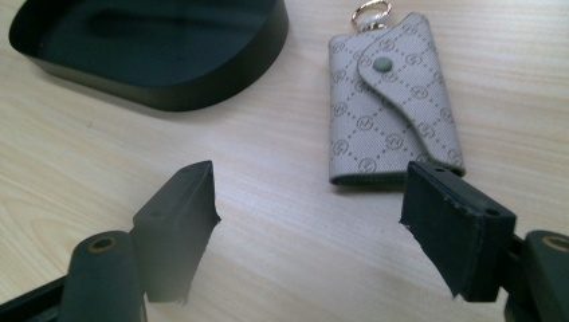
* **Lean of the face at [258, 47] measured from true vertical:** 2°
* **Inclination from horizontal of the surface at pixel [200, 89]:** 89°
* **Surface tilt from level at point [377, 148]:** 7°
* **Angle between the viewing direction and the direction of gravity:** 30°
